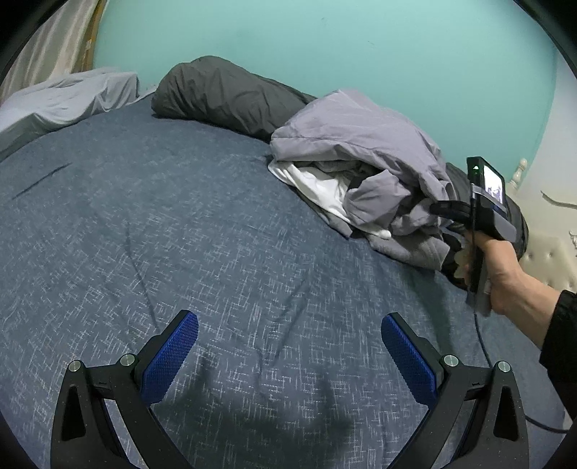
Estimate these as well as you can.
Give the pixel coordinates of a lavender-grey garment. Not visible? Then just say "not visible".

x=361, y=144

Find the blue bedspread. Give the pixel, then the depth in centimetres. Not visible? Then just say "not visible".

x=180, y=235, 26.6cm

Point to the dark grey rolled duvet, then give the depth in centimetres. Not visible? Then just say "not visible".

x=224, y=94, 55.1cm

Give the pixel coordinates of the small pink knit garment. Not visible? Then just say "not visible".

not visible

